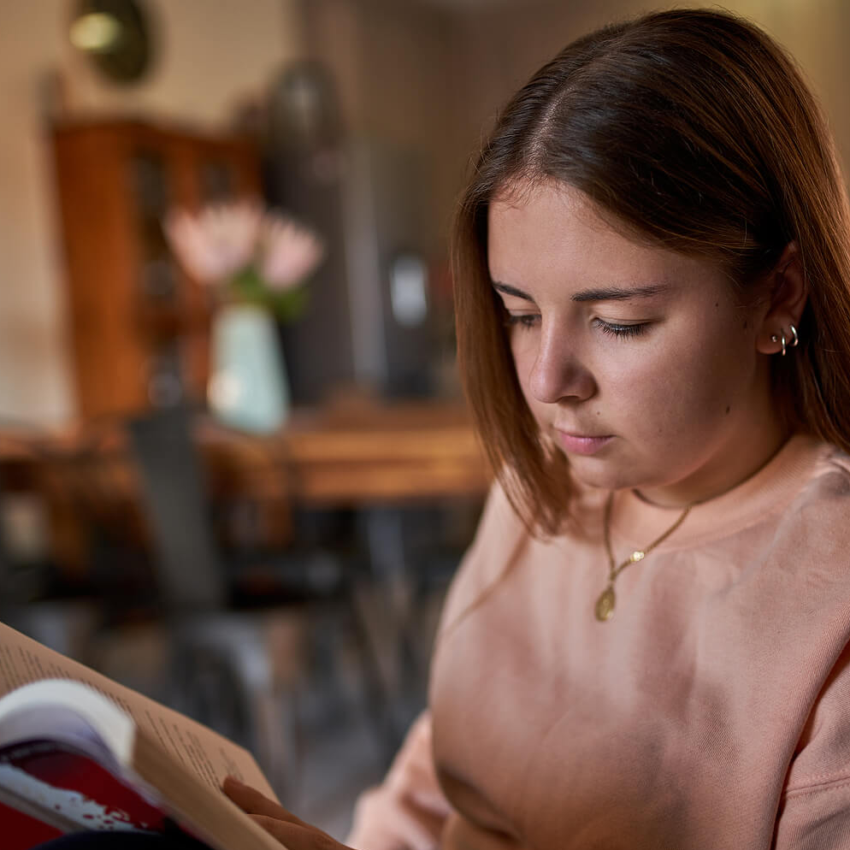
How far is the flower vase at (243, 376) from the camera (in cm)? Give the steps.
Edges: (248, 303), (248, 431)
True span ≈ 34.2 cm
Apparent span = 431 − 303 = 128 px
Focal length ≈ 1050 px
Depth = focal length × true span / apparent span = 1050 × 34.2 / 128 = 280.5 cm
